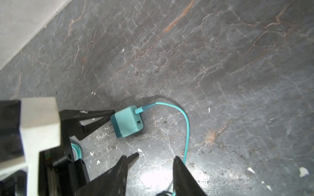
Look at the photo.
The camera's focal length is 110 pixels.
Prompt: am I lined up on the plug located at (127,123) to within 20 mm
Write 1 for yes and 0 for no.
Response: 0

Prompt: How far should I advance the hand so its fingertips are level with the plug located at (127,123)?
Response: 8.2 cm

